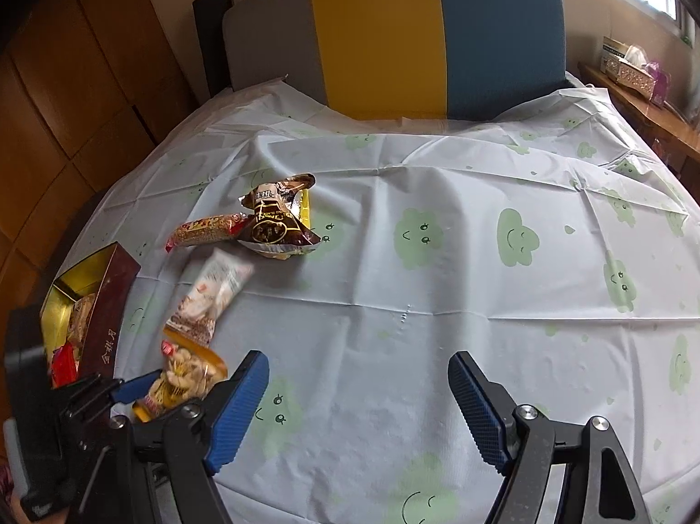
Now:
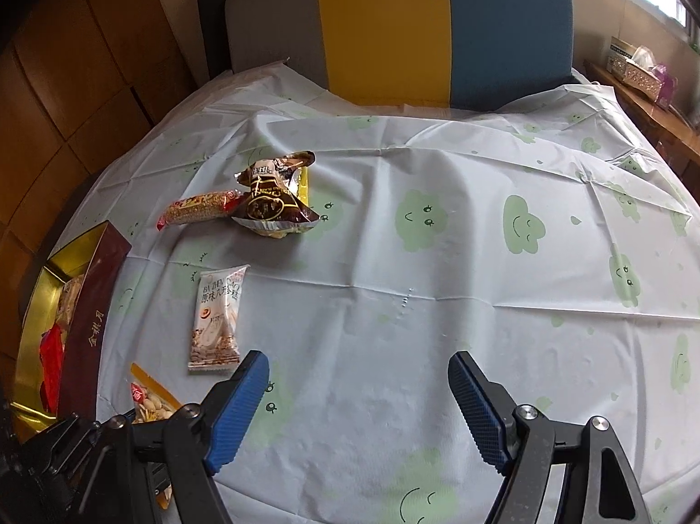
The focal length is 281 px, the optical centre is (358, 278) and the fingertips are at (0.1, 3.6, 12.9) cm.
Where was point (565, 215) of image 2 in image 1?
[559, 225]
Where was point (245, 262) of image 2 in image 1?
[251, 282]
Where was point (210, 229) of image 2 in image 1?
[217, 251]
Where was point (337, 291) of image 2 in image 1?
[340, 309]
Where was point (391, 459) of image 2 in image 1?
[394, 464]
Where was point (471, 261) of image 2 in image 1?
[466, 276]
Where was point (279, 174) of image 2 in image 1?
[282, 198]
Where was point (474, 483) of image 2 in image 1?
[474, 485]
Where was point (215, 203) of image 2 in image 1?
[221, 226]
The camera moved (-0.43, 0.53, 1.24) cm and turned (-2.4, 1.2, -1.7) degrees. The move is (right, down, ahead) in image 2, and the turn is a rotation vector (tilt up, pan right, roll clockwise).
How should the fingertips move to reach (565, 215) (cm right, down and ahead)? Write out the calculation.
Match in image 1: (559, 225)
Lens distortion: too large to triangulate
Depth ≈ 21.4 cm
Right of the camera ≈ 20.3 cm
Down from the camera ≈ -6.1 cm
From the fingertips = (right, down, depth) − fingertips = (20.3, -6.1, 21.4) − (0.1, 3.6, 12.9) = (20.2, -9.7, 8.5) cm
Is that point where the fingertips would close? no
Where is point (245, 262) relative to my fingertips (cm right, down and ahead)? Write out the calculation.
Match in image 1: (251, 282)
Lens distortion: small
With the camera's turn undone = (251, 282) rotated by (2.4, -1.2, 1.7) degrees = (244, 267)
Disparity in y = 267 − 262 = 5 px, too small to triangulate
Depth ≈ 23.0 cm
Right of the camera ≈ -9.8 cm
Down from the camera ≈ -1.4 cm
From the fingertips = (right, down, depth) − fingertips = (-9.8, -1.4, 23.0) − (0.1, 3.6, 12.9) = (-9.9, -5.0, 10.1) cm
Is that point where the fingertips would close? no
